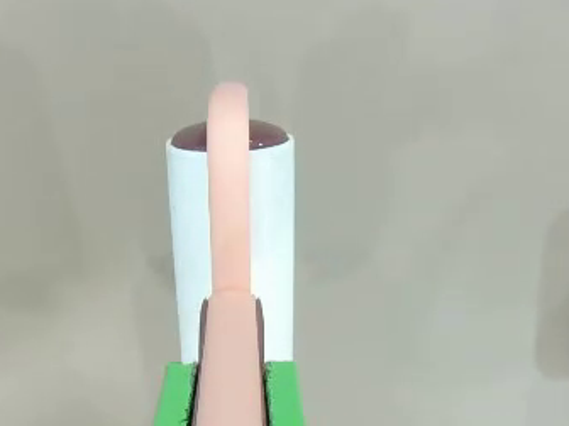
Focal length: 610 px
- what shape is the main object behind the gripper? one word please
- cylindrical
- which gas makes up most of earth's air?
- nitrogen
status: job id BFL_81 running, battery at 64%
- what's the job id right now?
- the job id is BFL_81.
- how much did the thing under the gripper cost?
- can't tell from a photo
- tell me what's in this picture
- a pink gripper part with green pieces beside it reaches over a pale object with a dark reddish end, against a plain grey surface.
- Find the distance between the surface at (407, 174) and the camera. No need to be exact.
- 36 centimetres
